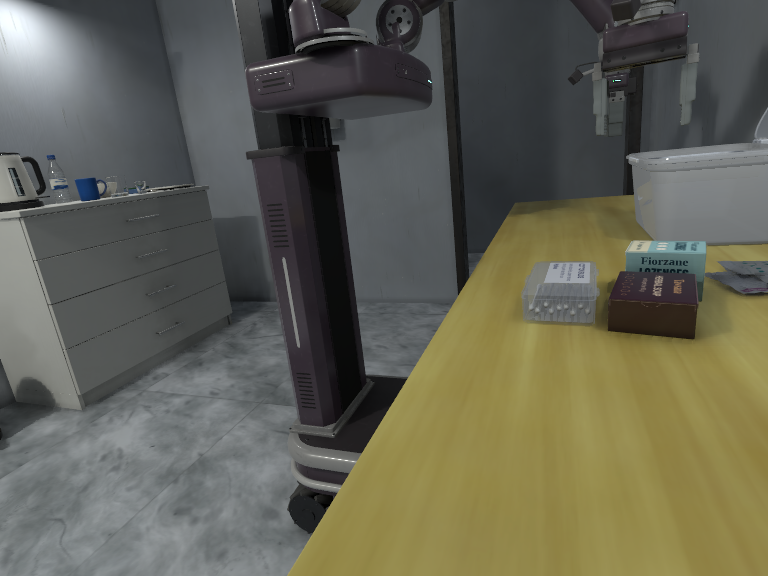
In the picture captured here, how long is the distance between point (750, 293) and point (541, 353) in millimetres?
216

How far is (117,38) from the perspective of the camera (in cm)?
249.6

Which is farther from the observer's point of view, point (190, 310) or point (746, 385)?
point (190, 310)

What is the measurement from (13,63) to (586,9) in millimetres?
2356

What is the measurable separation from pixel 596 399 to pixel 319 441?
89.6cm

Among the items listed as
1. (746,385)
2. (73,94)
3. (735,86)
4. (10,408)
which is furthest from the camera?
(73,94)

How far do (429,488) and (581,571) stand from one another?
0.222 feet

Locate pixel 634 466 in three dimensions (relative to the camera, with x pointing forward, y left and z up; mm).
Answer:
(204, -113, -80)

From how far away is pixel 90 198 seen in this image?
197.9cm

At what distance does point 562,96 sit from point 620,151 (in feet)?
1.89

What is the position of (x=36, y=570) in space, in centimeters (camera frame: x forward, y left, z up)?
(109.7, 84.0, -68.3)

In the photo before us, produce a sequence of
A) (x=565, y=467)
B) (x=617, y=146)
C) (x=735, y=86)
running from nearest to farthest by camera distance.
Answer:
(x=565, y=467)
(x=735, y=86)
(x=617, y=146)

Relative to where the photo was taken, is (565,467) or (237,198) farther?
(237,198)

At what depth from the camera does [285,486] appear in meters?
1.29

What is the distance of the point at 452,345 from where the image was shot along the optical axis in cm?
35.1

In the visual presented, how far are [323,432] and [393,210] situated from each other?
1.74 m

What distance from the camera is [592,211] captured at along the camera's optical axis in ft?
2.90

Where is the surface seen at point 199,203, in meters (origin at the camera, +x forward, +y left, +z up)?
(2.467, 1.003, 0.459)

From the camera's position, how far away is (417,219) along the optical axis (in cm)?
258.7

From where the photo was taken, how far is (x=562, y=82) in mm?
3268

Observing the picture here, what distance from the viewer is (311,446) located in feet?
3.43

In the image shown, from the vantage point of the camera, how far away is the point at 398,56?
786 mm

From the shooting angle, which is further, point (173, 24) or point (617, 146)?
point (617, 146)
